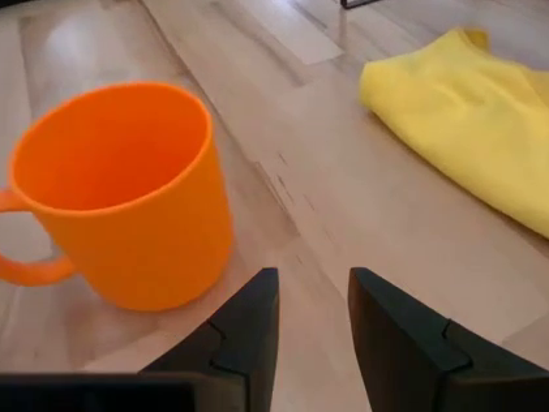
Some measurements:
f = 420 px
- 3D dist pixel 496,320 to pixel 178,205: 0.167 m
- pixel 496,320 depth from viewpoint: 0.212 m
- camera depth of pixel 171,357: 0.063 m
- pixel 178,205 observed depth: 0.169 m
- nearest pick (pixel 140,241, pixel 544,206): pixel 140,241
